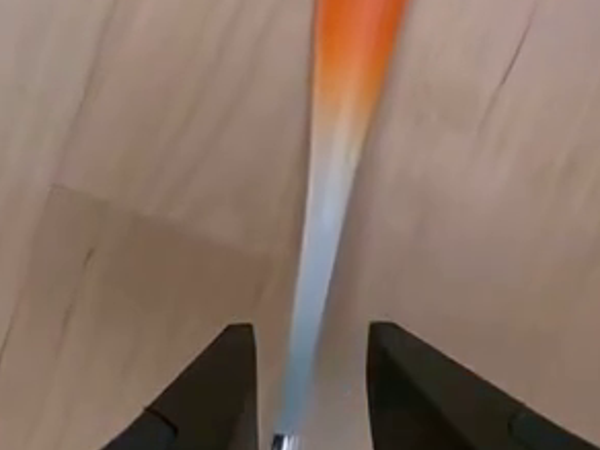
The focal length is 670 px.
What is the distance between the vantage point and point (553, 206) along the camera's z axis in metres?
0.12

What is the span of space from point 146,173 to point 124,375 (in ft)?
0.12

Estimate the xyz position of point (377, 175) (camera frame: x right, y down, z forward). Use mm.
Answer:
(13, -8, 118)

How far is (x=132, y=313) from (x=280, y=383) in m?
0.03

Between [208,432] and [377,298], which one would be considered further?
[377,298]

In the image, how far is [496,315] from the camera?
124 mm

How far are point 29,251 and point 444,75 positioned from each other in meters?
0.08

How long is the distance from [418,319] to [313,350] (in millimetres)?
20

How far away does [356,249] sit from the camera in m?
0.12

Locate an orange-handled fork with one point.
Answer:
(338, 75)

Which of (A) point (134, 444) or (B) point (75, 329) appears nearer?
(A) point (134, 444)

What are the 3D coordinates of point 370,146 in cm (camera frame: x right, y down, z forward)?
(1.2, -1.3, 11.8)

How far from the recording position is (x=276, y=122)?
115mm

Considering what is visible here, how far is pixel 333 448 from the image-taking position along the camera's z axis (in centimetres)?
12.4

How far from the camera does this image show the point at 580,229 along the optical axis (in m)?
0.12

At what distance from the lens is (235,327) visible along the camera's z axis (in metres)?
0.10

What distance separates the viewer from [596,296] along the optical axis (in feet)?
0.41
